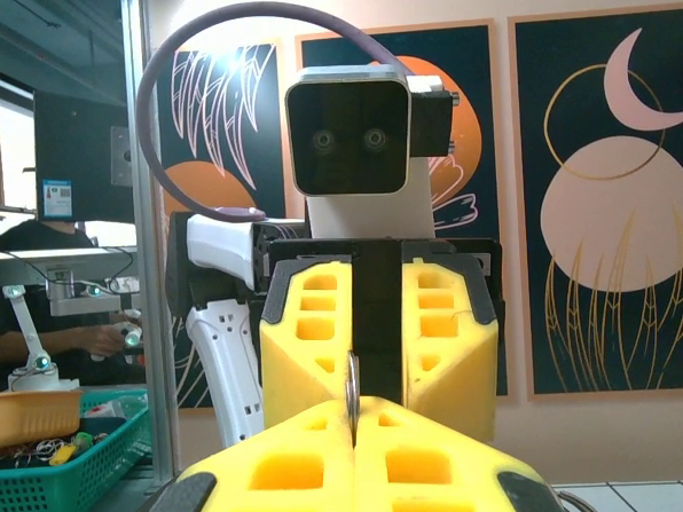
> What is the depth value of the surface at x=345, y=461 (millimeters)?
The depth is 66 mm.
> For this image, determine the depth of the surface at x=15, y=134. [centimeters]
It's 424.3 cm away.
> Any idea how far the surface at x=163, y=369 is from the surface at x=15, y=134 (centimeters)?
Estimated: 465.6 cm.
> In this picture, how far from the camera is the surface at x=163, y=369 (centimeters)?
That's 75.2 cm.
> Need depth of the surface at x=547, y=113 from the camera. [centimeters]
The depth is 72.8 cm.
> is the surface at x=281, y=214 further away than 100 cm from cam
no
